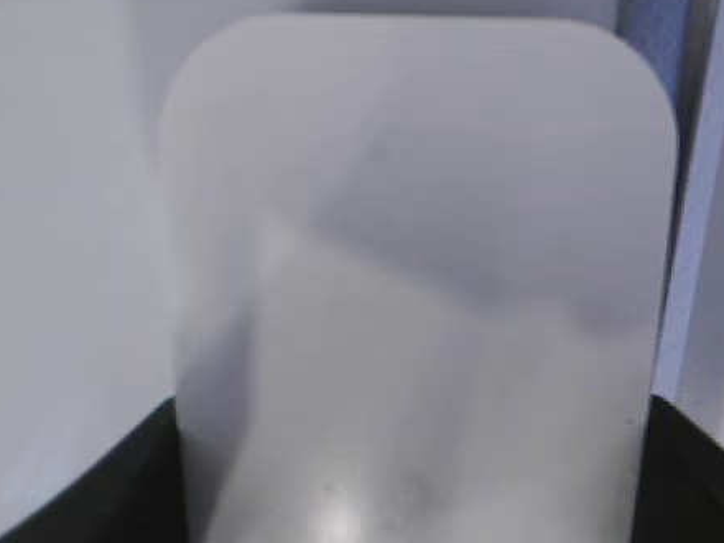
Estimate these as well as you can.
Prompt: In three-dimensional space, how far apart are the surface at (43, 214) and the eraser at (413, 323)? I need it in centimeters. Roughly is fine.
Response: Estimated: 6 centimeters.

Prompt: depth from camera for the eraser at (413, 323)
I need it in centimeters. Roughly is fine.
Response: About 10 centimeters.

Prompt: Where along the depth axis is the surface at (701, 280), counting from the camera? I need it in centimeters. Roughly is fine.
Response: Estimated at 13 centimeters.

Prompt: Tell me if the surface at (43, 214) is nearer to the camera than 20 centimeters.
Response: yes

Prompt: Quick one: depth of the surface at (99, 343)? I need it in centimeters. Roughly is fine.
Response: It's roughly 13 centimeters from the lens.

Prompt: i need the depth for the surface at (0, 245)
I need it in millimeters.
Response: 124 millimeters from the camera.

